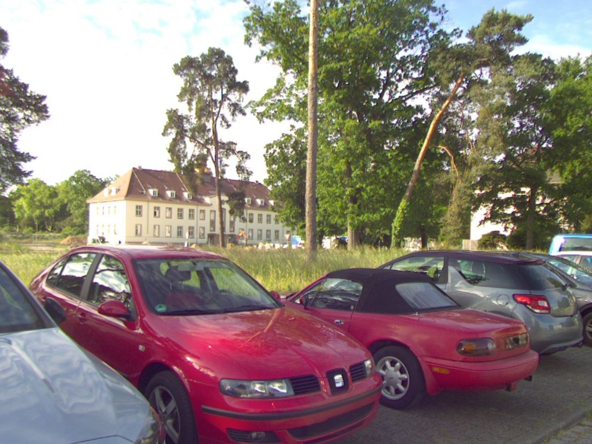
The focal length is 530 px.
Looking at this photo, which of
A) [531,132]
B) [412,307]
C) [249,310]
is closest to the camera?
[249,310]

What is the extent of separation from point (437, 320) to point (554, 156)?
59.6 metres

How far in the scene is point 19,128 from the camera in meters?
43.9

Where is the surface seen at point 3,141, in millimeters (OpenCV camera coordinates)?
(-24323, -6462, 42289)

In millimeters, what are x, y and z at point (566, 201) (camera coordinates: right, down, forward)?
(27372, -1937, 57726)

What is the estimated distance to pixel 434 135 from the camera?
46.5m

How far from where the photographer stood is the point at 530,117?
58570 millimetres

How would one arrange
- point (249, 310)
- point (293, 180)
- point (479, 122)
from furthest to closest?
point (293, 180), point (479, 122), point (249, 310)

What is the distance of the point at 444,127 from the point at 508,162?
37.7ft

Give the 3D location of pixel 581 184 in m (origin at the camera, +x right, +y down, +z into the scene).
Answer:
(26.31, -3.29, 52.80)

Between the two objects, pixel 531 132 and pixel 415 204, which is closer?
pixel 415 204

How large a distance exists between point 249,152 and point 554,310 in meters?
51.9

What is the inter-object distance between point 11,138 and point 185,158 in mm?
17994

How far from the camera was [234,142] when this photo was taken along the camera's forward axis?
189 ft

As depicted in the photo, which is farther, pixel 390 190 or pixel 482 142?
pixel 390 190

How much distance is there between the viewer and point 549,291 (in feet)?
23.3

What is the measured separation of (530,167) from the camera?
4946 centimetres

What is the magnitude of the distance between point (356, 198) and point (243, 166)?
48.4 feet

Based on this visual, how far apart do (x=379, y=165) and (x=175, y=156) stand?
20.8 meters

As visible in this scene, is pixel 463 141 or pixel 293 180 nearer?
pixel 463 141

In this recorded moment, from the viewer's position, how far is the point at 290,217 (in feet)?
254

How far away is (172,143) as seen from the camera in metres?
54.3

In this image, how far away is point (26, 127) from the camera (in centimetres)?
4398
